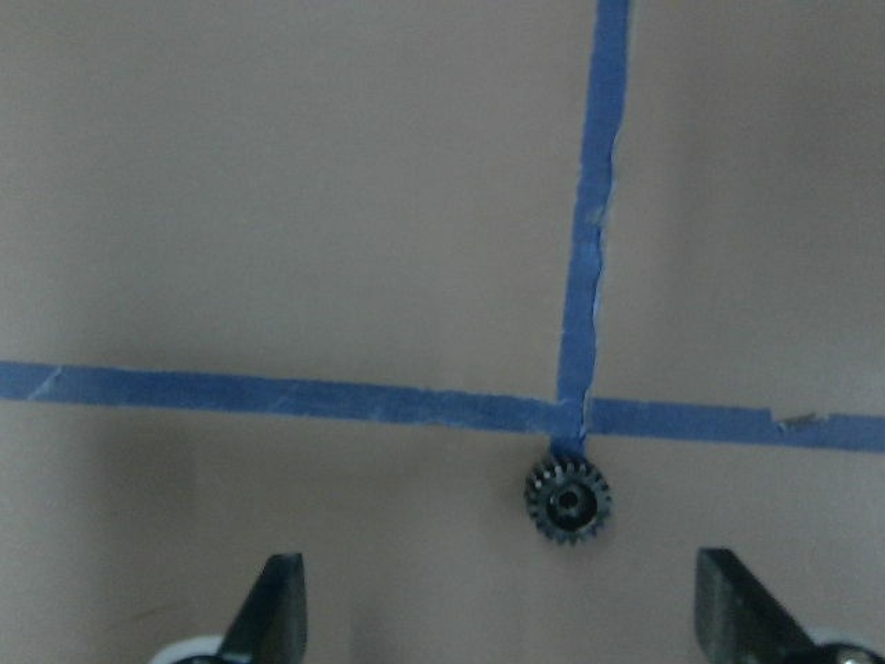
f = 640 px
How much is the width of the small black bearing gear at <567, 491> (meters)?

Looks like 0.024 m.

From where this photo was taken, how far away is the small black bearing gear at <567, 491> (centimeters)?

It's 17.3 cm away.

